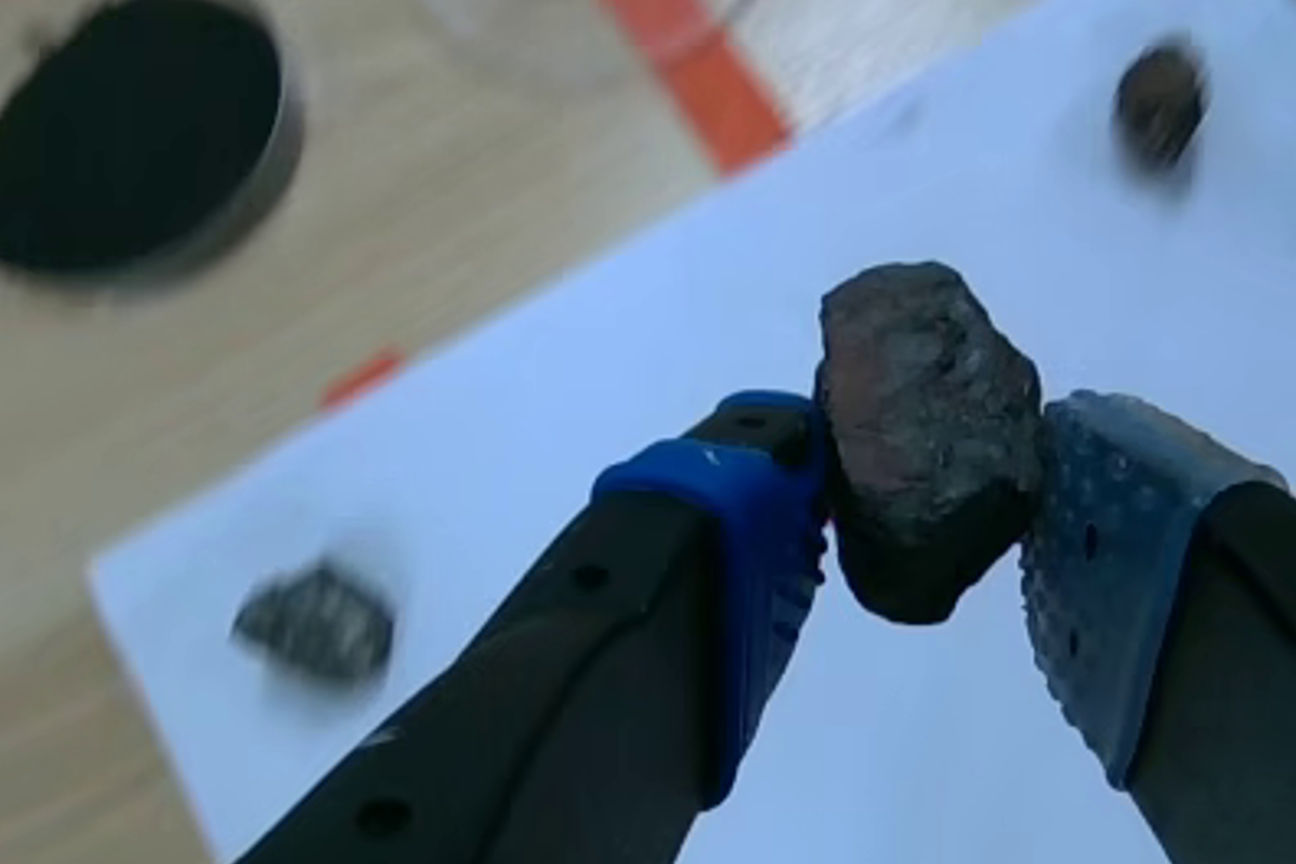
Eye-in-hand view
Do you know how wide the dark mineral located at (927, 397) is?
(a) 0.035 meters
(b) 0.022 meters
(b) 0.022 meters
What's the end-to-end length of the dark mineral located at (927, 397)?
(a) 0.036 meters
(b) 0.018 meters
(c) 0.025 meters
(a) 0.036 meters
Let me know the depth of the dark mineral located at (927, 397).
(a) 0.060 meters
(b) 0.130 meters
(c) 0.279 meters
(b) 0.130 meters
